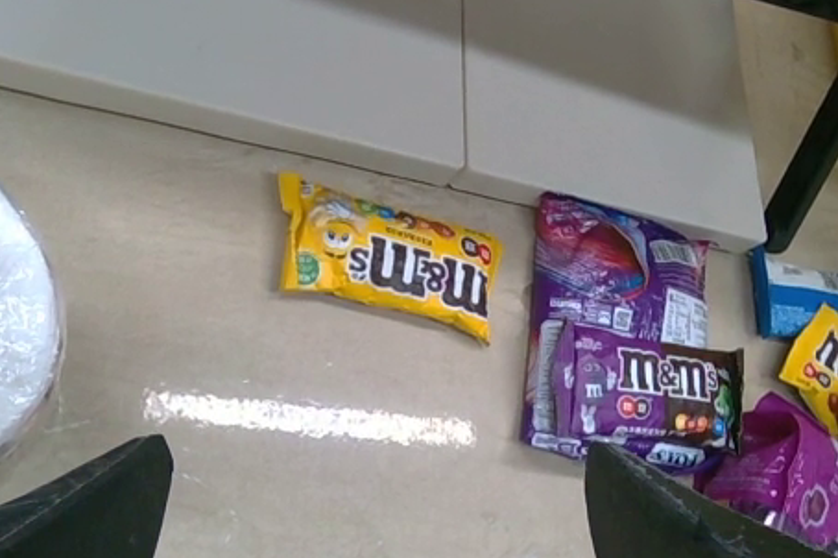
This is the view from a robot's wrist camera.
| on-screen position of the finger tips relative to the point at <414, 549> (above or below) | above |
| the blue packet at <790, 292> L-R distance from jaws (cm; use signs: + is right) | 26.7 |
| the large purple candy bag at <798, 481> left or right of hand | right |
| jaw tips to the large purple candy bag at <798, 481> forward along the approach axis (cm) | 11.8 |
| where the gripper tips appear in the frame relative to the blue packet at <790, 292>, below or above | below |
